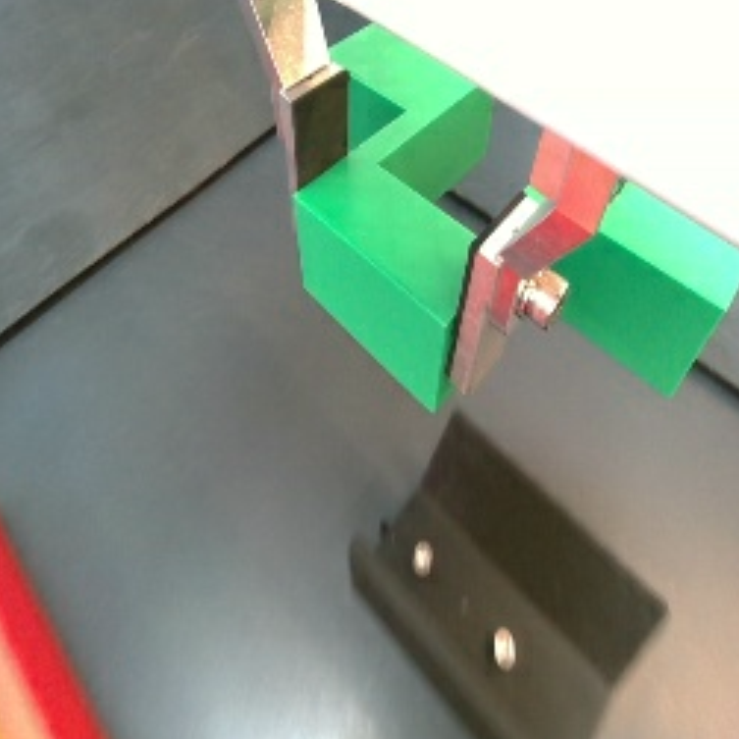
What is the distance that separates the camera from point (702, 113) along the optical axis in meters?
0.057

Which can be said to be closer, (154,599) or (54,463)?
(154,599)

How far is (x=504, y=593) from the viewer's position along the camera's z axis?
0.241 meters

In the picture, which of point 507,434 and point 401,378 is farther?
point 507,434

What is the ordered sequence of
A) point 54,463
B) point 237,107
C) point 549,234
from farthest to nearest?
point 237,107 > point 54,463 > point 549,234

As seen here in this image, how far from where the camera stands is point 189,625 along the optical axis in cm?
23.9

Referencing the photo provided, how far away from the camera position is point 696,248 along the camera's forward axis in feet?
0.482

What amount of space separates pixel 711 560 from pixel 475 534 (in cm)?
13.1

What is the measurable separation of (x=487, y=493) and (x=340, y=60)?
0.176 metres

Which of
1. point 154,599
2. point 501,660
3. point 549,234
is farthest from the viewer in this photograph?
point 154,599

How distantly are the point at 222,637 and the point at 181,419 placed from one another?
0.110m

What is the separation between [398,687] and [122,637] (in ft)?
0.478

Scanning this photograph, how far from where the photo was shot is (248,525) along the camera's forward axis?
0.264 meters

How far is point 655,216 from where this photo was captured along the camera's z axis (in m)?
0.155

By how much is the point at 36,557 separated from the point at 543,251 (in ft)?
0.955

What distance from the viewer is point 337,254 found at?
0.154 metres

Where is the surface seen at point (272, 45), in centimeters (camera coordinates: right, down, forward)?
(-3.0, -7.4, 14.0)

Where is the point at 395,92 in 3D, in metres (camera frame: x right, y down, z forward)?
(0.011, -0.087, 0.194)

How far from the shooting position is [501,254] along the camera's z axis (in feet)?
0.365

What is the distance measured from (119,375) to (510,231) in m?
0.288

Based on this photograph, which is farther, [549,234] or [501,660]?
[501,660]

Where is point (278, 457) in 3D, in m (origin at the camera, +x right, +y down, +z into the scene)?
(-0.056, 0.041, 0.284)

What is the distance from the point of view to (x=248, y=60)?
412mm
